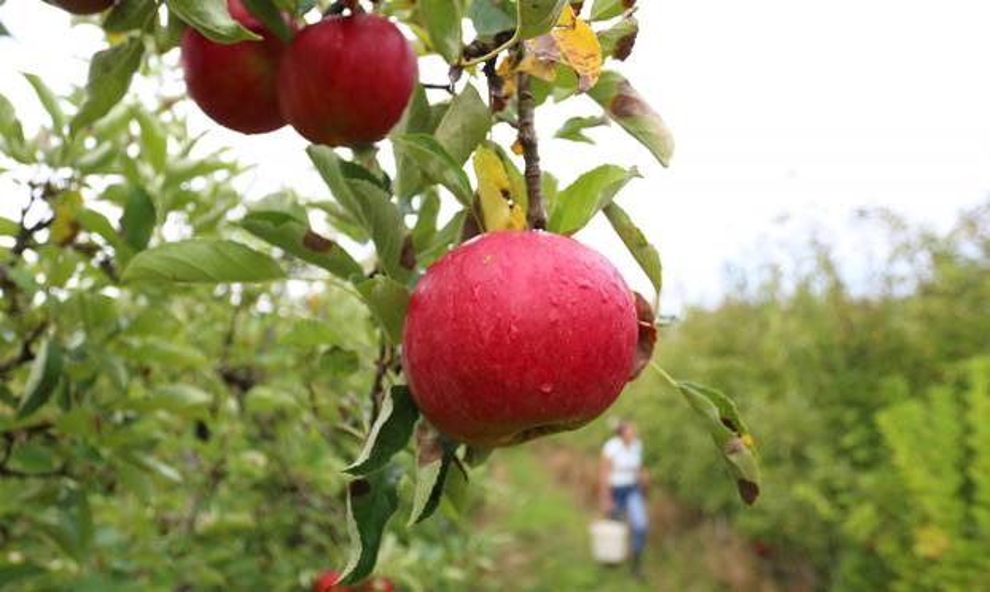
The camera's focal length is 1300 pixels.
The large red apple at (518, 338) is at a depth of 44.9 cm.
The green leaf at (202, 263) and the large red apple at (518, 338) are 15.3 cm apart.
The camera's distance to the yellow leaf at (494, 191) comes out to 49.5 cm.
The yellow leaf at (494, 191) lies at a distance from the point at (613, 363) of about 8.2 cm.
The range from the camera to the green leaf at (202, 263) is 52.9 cm.
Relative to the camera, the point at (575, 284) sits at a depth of 46.1 cm.
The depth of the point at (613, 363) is 46.8 cm.
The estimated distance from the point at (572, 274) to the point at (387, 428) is 8.9 cm.
